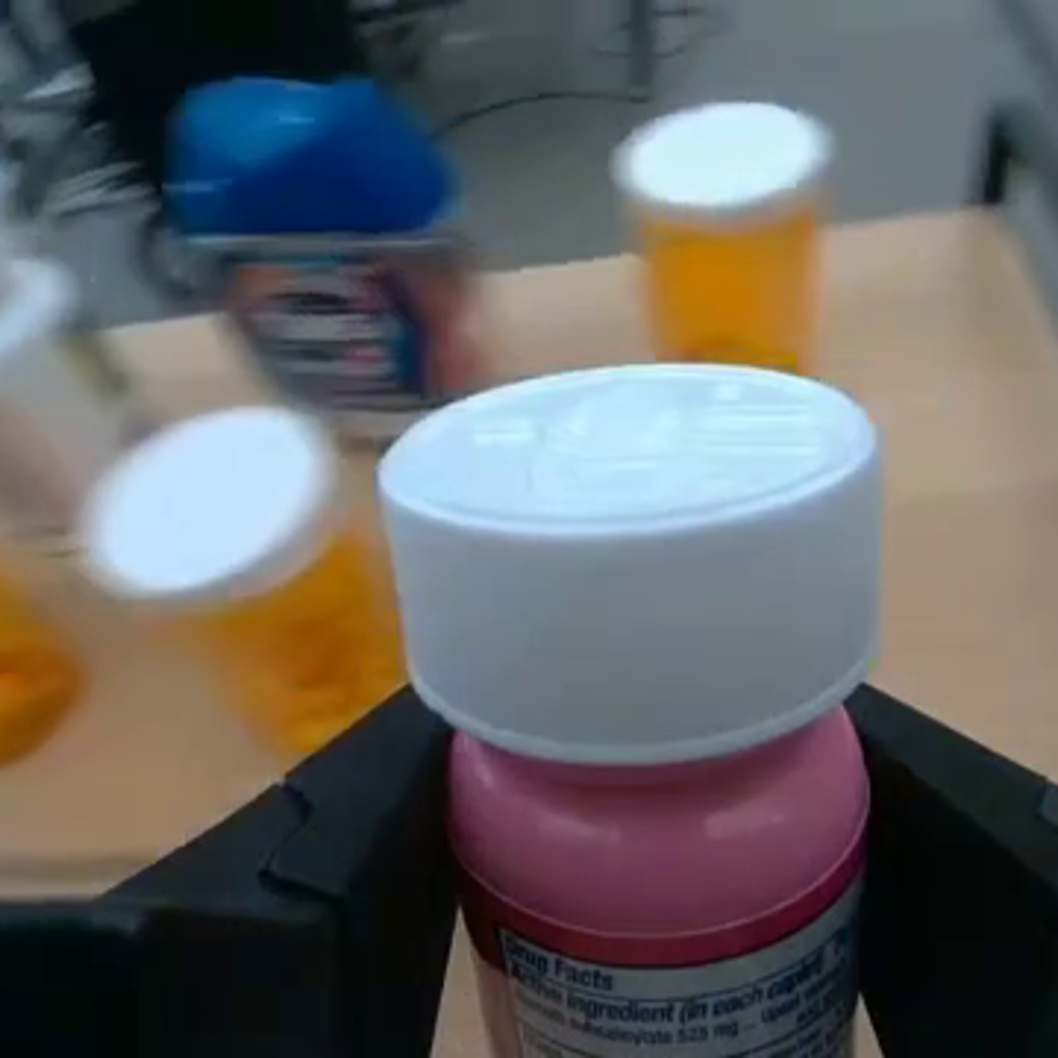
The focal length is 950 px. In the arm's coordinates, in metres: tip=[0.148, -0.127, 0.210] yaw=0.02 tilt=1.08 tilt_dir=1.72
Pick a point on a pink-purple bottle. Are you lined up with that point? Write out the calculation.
Pink-purple bottle: at (630, 589)
Where the gripper would land, going straight down: (645, 699)
Error right in the image ≈ 0.005 m
Error up in the image ≈ -0.018 m (as if seen from straight overhead; perspective puts the point's pixel above the landing spot)
Image right, in the arm's axes = (cos(yaw), sin(yaw)) = (cos(0.02), sin(0.02)) = (1.000, 0.020)
Image up, in the arm's axes = (-sin(yaw), cos(yaw)) = (-0.020, 1.000)
Move = error right × image right + error up × image up = 0.005 × (1.000, 0.020) + (-0.018) × (-0.020, 1.000) = (0.005, -0.018) m
Goal = tip + move = (0.148, -0.127) + (0.005, -0.018) = (0.153, -0.145) m
Length of the move = √(0.005² + (-0.018)²) = 0.019 m
Lined up (within 0.02 m)? 0.019 < 0.02, so yes
